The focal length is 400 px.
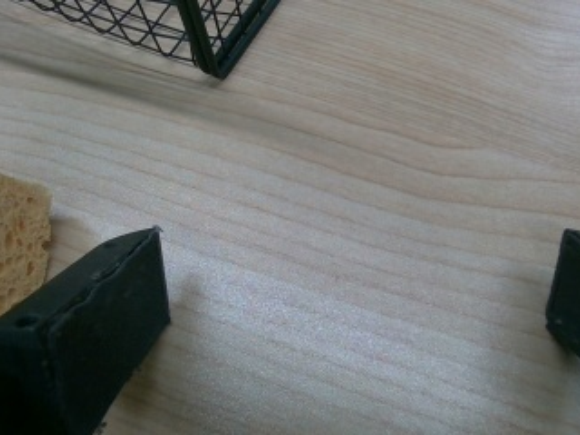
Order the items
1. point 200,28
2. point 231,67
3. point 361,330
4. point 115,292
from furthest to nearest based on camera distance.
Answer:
1. point 231,67
2. point 200,28
3. point 361,330
4. point 115,292

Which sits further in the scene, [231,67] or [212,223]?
[231,67]

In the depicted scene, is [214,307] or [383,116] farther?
[383,116]

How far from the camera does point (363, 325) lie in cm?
9.5

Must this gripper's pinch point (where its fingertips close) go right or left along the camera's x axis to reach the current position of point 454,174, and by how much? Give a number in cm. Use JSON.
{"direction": "right", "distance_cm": 3.0}

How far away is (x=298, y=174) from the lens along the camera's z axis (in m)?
0.12

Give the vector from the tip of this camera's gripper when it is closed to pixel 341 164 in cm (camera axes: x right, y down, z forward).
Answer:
(-0.3, -2.2, 0.4)

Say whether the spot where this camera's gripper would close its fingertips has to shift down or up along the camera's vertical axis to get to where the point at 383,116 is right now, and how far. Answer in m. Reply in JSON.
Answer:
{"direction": "up", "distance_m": 0.038}

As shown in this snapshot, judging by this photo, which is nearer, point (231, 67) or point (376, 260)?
point (376, 260)

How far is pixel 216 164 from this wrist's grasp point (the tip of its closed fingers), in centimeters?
4.6

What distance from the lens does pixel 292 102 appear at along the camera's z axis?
128 mm

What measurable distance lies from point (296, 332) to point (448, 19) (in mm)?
124

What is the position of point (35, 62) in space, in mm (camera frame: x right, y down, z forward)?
(-89, -54, 145)

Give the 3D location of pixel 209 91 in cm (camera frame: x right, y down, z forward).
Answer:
(-2.6, -4.2, 13.2)

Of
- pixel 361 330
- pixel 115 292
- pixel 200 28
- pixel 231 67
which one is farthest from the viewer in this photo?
pixel 231 67

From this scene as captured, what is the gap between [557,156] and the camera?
0.11m

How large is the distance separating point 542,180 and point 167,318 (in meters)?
0.11

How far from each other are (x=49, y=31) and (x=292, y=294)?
135mm

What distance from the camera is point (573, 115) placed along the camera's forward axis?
0.383 feet

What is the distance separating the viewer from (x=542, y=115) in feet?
0.39

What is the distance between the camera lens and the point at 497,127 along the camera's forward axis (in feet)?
0.38

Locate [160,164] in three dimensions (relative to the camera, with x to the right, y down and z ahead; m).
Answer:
(-0.038, -0.016, 0.121)

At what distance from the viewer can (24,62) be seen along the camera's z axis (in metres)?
0.14

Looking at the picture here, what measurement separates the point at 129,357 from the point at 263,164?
0.212ft

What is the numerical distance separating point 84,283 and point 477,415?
83mm

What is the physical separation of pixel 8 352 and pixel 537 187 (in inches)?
4.82

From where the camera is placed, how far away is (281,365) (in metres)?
0.09
